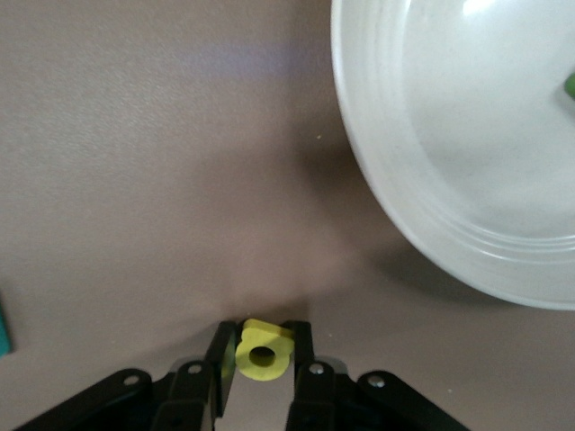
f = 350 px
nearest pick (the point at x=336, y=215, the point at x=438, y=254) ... The point at x=438, y=254
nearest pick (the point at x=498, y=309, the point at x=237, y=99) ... The point at x=237, y=99
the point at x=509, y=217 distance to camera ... 0.143 m
